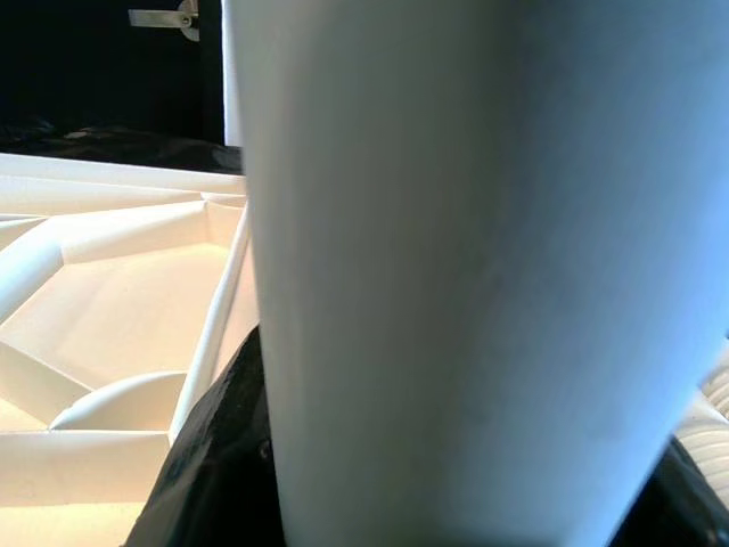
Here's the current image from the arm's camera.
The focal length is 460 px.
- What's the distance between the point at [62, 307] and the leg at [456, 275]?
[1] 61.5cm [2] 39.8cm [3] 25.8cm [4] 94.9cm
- 3
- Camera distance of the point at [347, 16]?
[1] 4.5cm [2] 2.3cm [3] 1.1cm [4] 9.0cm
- 1
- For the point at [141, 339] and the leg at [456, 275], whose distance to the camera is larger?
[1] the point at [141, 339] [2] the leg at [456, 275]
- 1
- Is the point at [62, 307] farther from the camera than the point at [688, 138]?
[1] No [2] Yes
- 2
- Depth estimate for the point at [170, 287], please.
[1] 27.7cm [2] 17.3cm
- 1
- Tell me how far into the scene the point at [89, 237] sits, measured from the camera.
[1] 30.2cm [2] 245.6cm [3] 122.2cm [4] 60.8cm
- 1
